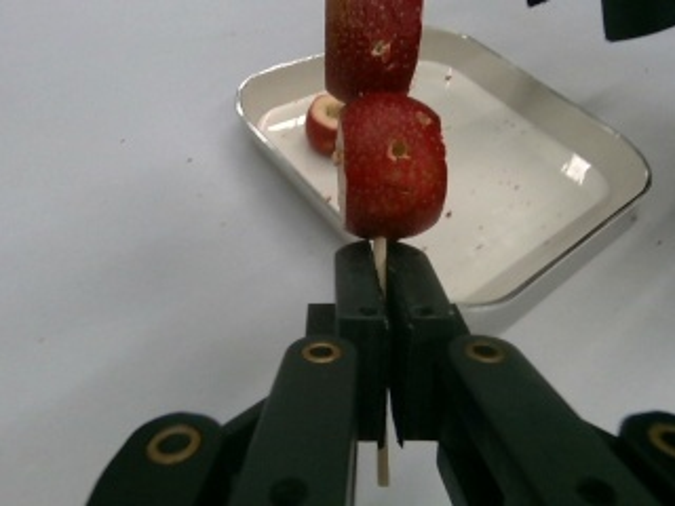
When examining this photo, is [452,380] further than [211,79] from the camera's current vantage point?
No

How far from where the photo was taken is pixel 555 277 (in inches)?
7.32

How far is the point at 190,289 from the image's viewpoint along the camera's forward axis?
0.161 metres

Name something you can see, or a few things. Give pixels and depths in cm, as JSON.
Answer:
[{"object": "skewer", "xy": [382, 258], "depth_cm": 8.7}]

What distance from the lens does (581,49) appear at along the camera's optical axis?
1.028ft

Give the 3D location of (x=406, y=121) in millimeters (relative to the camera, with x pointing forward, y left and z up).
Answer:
(76, -11, 22)

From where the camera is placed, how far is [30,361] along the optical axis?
0.453ft

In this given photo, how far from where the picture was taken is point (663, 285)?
0.191 m

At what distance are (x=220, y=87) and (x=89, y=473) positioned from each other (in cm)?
18.3

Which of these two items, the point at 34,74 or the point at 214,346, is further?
the point at 34,74

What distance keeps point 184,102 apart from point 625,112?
249 millimetres

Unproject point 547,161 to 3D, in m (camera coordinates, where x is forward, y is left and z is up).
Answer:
(0.227, -0.104, 0.045)

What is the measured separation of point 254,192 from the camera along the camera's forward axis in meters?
0.192

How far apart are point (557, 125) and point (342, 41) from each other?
193mm

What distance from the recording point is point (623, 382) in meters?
0.161

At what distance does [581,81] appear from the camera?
0.941ft

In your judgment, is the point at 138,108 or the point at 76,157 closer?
the point at 76,157
